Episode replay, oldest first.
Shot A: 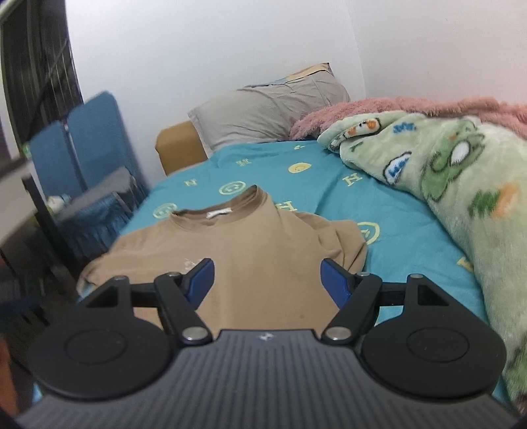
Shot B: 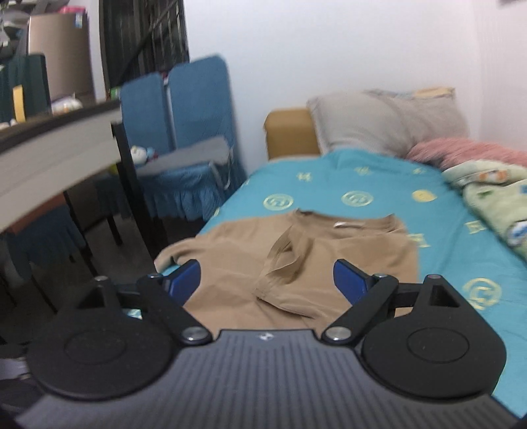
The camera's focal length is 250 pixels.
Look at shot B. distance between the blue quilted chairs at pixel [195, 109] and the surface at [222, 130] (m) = 0.196
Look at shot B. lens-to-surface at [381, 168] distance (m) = 0.723
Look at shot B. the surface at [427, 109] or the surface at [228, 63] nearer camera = surface at [427, 109]
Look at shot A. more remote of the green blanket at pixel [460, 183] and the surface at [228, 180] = surface at [228, 180]
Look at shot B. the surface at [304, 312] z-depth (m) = 0.282
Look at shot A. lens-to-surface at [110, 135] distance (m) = 1.057
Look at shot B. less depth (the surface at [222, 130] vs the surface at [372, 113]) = surface at [372, 113]
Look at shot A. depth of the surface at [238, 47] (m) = 0.968
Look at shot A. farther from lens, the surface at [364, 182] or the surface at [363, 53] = surface at [363, 53]
